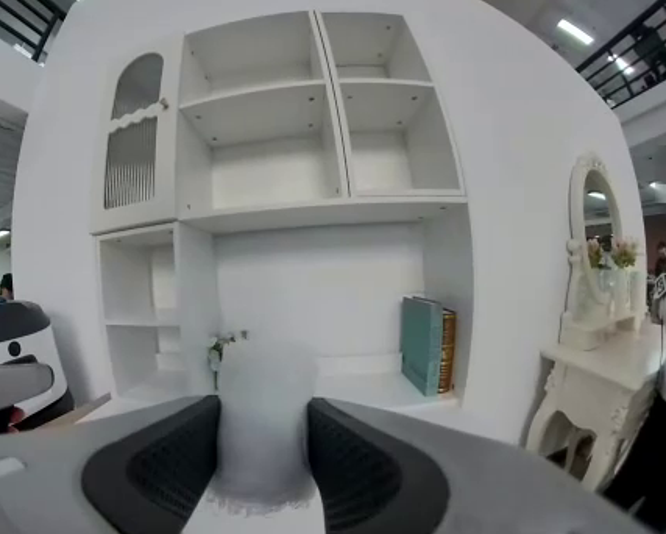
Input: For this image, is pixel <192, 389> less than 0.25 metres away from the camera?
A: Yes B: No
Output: B
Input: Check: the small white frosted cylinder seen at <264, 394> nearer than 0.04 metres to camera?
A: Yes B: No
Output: B
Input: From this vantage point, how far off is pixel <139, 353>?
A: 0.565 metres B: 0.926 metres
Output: A
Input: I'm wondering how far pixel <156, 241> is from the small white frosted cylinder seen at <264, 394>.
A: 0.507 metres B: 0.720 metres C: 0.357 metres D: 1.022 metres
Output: B
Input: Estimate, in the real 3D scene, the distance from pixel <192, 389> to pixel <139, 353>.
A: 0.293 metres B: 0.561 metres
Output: A
